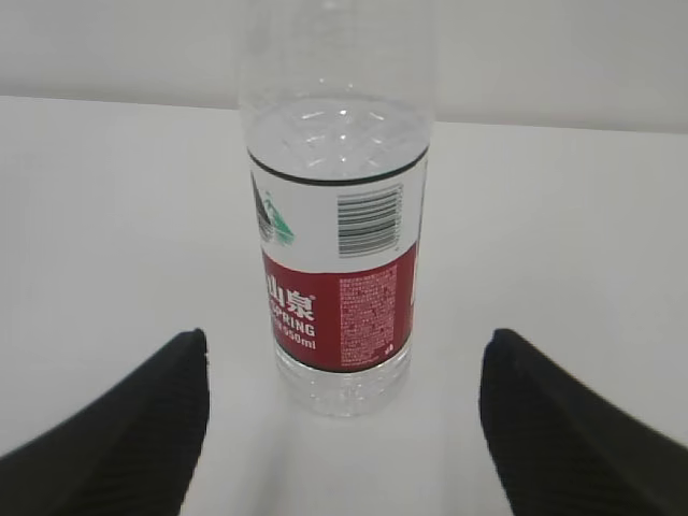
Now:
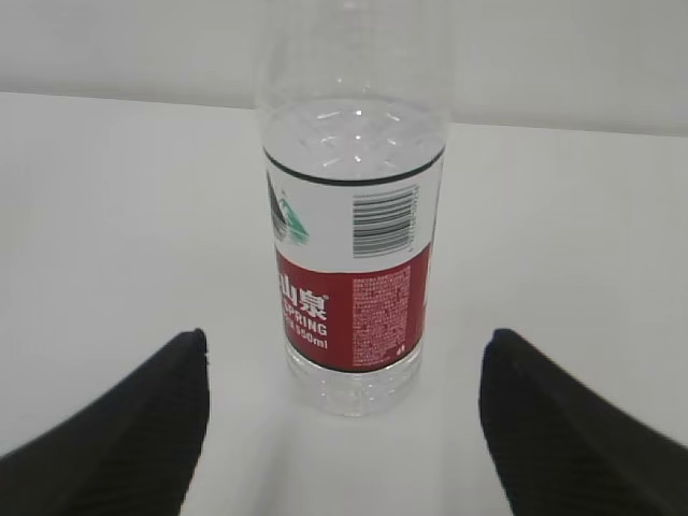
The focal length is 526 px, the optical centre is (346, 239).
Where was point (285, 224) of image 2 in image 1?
[270, 225]
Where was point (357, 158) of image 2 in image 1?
[341, 158]
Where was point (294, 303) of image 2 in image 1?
[281, 304]
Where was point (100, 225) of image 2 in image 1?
[87, 228]
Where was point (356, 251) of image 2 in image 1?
[341, 250]
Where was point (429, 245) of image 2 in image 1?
[415, 244]
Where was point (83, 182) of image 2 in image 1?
[69, 185]
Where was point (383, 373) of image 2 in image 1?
[372, 372]
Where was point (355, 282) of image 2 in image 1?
[341, 282]
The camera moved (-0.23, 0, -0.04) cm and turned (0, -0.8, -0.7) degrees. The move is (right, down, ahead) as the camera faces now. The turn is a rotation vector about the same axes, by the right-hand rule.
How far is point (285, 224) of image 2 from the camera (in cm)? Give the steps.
In image 1: (270, 225)
Lens distortion: small
With the camera's turn undone = (270, 225) rotated by (0, 0.8, 0.7) degrees = (278, 224)
Shift in x = 278 - 285 = -7 px, too small to triangulate
Depth by eye ≈ 17.4 cm
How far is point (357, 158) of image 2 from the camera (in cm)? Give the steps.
In image 1: (341, 158)
Lens distortion: small
With the camera's turn undone = (341, 158) rotated by (0, 0.8, 0.7) degrees = (349, 158)
Shift in x = 349 - 357 = -8 px, too small to triangulate
Depth by eye ≈ 15.1 cm
